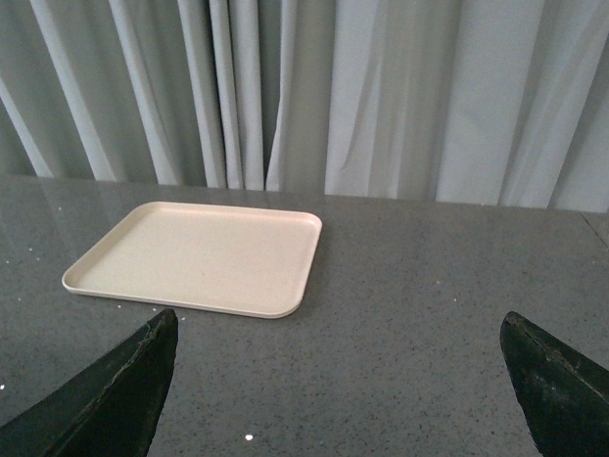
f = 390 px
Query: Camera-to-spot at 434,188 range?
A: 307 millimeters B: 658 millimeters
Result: B
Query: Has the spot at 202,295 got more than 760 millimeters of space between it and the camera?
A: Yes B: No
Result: B
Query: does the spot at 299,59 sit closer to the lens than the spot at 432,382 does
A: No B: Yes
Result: A
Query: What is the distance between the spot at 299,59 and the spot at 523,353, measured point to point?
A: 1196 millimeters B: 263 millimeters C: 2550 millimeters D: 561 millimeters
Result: D
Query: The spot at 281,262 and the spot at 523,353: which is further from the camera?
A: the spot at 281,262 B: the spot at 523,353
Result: A
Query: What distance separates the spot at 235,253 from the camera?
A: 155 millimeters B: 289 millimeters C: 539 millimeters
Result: C
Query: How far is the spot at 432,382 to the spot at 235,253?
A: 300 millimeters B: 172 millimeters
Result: A
